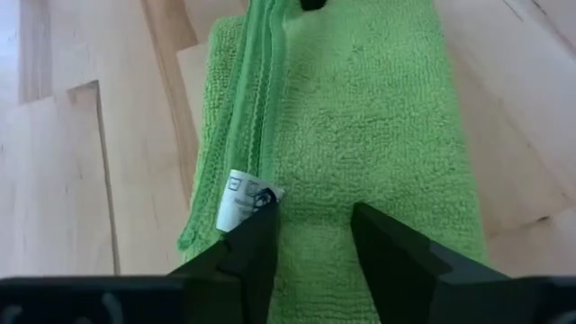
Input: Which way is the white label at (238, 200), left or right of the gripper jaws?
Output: left
